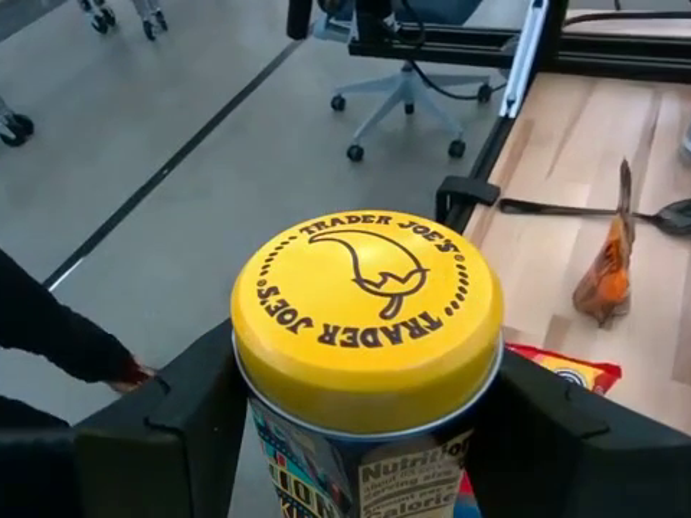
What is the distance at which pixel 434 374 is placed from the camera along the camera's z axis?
6.8cm

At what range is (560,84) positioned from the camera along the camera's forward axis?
626mm

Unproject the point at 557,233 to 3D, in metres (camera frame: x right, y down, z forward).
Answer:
(0.203, -0.024, 0.470)

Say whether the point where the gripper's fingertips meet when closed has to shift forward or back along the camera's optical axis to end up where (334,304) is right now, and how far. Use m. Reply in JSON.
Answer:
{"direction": "back", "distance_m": 0.033}

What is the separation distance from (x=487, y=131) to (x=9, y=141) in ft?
7.79

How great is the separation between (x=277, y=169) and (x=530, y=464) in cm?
192.1

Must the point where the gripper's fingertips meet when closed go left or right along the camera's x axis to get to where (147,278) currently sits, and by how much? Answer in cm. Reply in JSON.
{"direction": "left", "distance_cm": 70.9}

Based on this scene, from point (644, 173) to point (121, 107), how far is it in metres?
2.57

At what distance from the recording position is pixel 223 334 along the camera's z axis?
0.298 feet

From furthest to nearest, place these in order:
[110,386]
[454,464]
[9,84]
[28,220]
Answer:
[9,84], [28,220], [110,386], [454,464]

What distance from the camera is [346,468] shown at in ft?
0.25

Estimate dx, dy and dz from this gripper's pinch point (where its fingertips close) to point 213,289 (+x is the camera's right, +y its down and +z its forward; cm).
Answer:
(-44.7, 8.5, 143.3)

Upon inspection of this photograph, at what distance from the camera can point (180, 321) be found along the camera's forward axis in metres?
1.47

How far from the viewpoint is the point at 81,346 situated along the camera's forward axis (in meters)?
0.99

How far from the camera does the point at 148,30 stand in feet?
9.65

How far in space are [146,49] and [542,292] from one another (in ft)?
10.36

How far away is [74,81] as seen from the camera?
2.73 metres

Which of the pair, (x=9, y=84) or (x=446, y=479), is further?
(x=9, y=84)

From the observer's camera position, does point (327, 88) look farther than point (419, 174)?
Yes

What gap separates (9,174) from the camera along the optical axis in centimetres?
216.5

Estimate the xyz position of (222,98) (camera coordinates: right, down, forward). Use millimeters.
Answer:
(-636, -826, 2356)

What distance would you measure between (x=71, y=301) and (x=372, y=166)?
1230 millimetres

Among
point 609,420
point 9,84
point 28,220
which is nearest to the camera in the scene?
point 609,420

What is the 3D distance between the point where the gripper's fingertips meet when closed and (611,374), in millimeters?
283

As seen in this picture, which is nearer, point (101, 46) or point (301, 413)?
point (301, 413)

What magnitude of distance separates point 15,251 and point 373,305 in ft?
7.21

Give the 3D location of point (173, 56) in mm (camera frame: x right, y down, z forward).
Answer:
(-1046, -1228, 2747)
